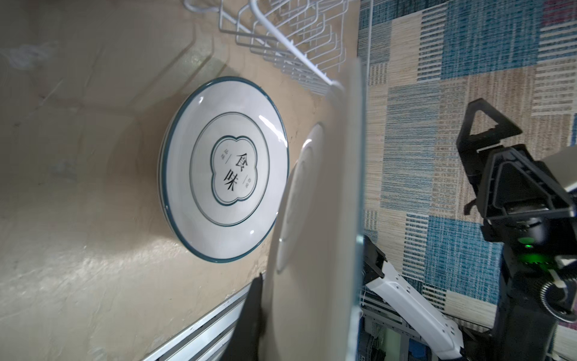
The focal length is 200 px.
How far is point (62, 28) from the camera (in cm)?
14.0
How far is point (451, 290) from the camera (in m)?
0.630
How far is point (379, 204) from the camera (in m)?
0.741
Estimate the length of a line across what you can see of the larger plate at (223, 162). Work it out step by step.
Real size ≈ 18.7 cm
Opposite edges: (198, 255), (247, 80)
Apparent size = √((247 - 198)² + (255 - 80)²) = 182 px
